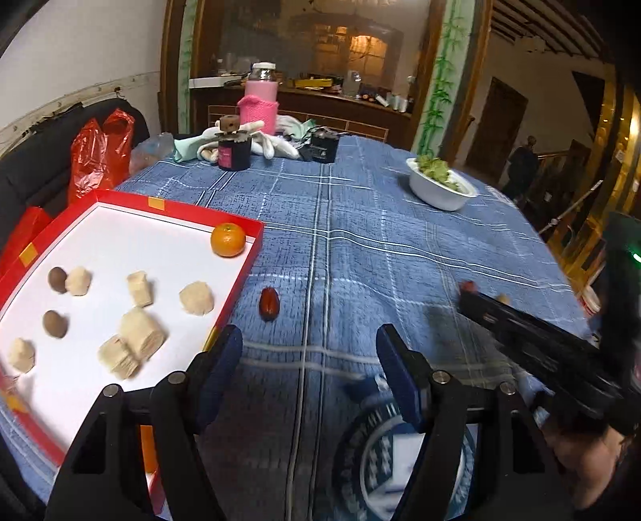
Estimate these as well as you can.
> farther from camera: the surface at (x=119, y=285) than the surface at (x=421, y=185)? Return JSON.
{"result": false}
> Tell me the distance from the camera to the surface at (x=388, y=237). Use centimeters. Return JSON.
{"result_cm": 29.3}
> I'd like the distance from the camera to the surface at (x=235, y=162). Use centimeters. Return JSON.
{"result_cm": 36.1}
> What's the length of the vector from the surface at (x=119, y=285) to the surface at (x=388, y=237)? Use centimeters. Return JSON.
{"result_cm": 29.8}
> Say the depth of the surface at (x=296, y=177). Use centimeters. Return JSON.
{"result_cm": 37.5}
